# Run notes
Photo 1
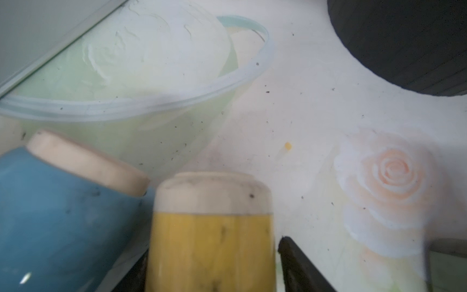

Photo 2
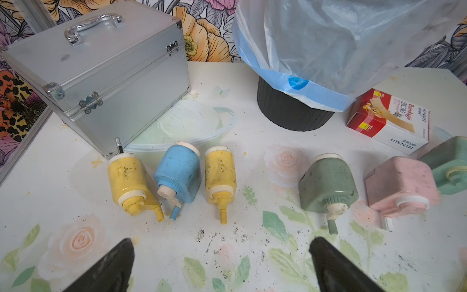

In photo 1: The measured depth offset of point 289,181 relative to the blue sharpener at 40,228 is 0.094 m.
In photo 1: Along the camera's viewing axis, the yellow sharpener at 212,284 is 0.050 m out.
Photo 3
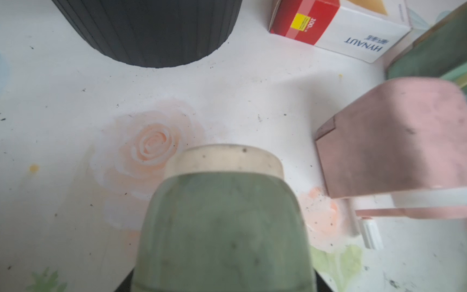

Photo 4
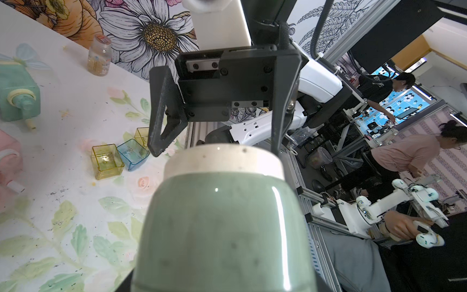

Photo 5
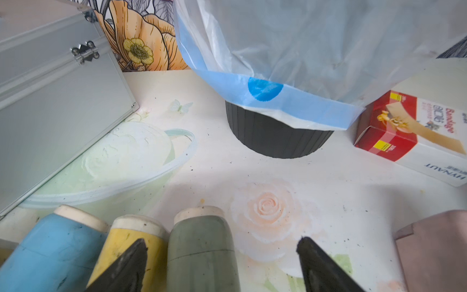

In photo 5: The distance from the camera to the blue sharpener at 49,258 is 0.134 m.
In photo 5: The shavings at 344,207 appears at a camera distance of 0.247 m.
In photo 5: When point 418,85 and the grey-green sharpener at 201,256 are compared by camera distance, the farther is point 418,85.
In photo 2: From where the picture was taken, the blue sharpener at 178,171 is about 0.259 m away.
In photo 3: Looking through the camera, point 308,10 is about 0.189 m away.
